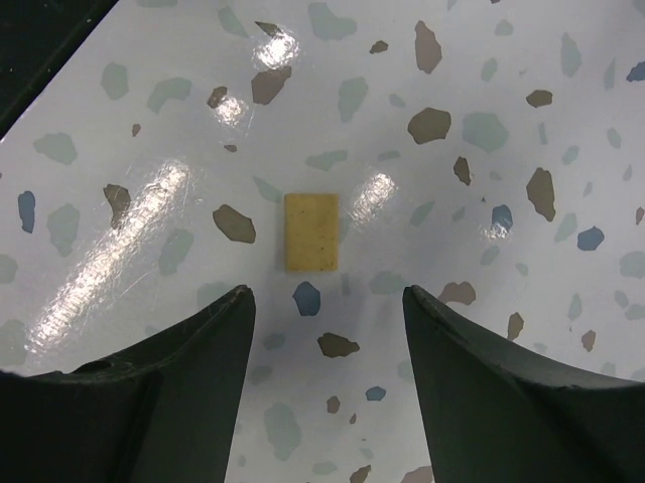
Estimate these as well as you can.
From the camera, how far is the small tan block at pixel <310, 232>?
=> 16.3 centimeters
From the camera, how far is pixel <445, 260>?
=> 18.8 centimeters
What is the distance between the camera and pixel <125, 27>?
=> 15.6 centimeters
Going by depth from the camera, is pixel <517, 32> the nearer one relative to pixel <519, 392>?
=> No
